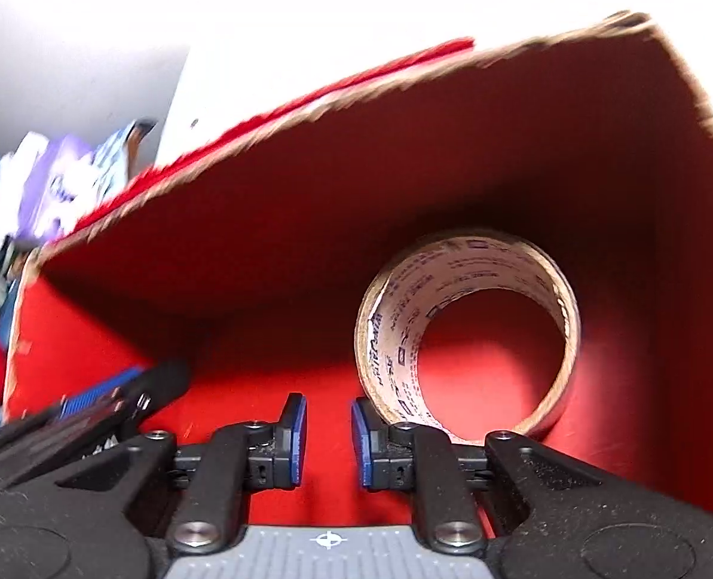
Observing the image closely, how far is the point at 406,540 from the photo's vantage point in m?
0.06

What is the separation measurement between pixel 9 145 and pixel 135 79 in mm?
322

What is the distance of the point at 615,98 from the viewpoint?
117 millimetres

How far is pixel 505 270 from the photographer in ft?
0.63

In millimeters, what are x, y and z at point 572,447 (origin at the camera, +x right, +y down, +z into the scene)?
(96, 68, 171)

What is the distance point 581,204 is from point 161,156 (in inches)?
15.70

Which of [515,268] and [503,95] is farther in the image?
[515,268]

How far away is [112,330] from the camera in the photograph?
24.7 cm

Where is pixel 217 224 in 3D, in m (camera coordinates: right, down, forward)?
(-0.061, -0.029, 0.190)

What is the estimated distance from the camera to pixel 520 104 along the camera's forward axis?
5.06 inches

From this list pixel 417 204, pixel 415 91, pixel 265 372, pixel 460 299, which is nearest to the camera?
pixel 415 91

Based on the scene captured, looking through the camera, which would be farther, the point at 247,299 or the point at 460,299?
the point at 247,299

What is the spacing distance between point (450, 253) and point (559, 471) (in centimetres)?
12.3

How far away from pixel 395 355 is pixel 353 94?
0.383 feet

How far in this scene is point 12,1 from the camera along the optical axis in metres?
0.35

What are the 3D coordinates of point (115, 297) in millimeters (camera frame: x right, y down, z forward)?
(-151, 5, 252)

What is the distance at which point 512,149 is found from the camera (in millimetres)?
150

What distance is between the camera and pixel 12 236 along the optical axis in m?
0.48

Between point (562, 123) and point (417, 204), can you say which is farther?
point (417, 204)

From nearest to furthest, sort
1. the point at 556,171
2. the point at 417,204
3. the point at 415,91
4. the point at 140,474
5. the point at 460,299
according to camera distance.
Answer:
the point at 140,474 < the point at 415,91 < the point at 556,171 < the point at 417,204 < the point at 460,299

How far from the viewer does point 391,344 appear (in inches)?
7.74

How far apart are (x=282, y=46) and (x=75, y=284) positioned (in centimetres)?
29.4

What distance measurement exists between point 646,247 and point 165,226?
22.5 cm
